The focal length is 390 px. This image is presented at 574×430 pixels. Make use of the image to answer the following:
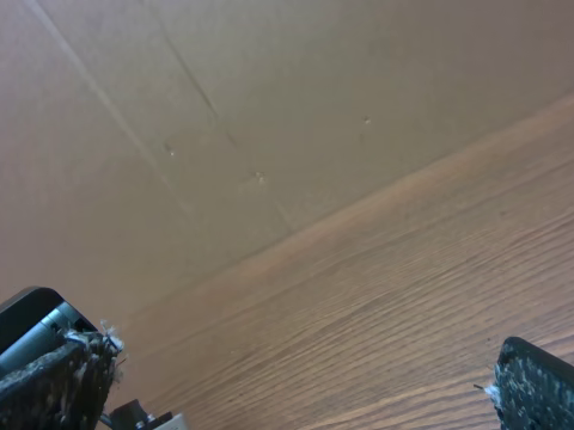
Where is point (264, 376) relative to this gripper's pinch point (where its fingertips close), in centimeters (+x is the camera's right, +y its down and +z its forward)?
(-2.8, 13.2, 30.6)

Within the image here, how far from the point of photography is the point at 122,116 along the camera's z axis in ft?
2.012

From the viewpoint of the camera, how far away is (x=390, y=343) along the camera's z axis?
339 mm

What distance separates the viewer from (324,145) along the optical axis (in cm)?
59.7

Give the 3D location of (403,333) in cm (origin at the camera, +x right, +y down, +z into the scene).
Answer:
(10.4, 10.6, 33.9)

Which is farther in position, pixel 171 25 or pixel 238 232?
pixel 238 232

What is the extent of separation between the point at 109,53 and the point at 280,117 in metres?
0.264

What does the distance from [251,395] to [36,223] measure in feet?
1.789

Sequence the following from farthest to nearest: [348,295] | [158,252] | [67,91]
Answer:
[158,252], [67,91], [348,295]

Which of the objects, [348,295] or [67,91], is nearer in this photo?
[348,295]

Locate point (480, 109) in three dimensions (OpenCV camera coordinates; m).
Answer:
(0.282, -0.154, 0.546)

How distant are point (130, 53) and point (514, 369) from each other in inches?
24.57

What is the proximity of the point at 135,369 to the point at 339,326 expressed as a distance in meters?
0.350

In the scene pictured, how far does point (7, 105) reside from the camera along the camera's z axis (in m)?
0.624

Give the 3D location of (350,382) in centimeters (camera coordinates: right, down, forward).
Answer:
(5.5, 14.4, 33.0)

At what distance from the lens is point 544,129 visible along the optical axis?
18.90 inches

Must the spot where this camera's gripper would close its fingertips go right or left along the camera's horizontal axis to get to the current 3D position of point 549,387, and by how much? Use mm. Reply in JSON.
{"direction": "right", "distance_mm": 45}

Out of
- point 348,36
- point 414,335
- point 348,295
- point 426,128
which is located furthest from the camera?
point 426,128

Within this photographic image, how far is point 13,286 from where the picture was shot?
0.780m

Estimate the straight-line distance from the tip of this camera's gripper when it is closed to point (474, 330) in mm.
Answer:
257

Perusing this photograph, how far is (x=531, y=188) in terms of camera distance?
0.402 m

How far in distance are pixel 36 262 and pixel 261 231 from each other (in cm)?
43.4

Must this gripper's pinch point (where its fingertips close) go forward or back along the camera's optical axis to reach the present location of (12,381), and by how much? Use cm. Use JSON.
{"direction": "back", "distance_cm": 2.3}

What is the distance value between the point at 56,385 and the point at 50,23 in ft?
2.135

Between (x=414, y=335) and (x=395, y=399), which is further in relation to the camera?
(x=414, y=335)

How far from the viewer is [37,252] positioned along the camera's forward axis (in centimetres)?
73.7

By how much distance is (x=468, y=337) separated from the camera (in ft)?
0.974
